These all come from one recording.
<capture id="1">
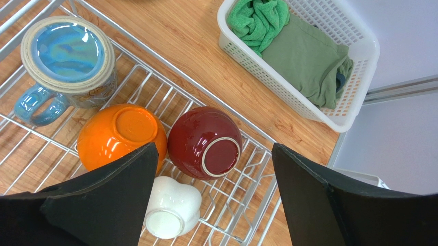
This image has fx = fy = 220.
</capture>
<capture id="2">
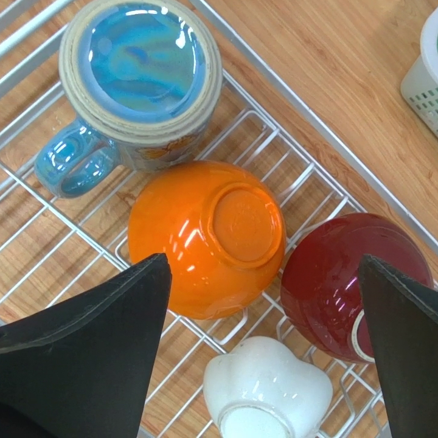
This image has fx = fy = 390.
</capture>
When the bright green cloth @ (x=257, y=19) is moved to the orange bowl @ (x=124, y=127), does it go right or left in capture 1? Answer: Left
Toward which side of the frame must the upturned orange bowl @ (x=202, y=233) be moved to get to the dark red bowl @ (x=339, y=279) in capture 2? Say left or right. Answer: Right
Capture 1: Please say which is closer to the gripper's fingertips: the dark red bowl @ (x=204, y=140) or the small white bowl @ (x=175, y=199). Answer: The dark red bowl
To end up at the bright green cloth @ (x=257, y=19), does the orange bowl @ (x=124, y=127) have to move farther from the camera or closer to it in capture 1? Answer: Farther
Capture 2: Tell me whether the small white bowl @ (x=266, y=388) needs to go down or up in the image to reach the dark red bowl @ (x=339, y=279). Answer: Up
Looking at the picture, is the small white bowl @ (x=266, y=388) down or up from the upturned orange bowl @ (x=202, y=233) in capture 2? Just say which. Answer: Down
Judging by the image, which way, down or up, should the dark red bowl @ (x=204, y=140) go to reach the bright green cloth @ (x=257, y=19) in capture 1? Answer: Up
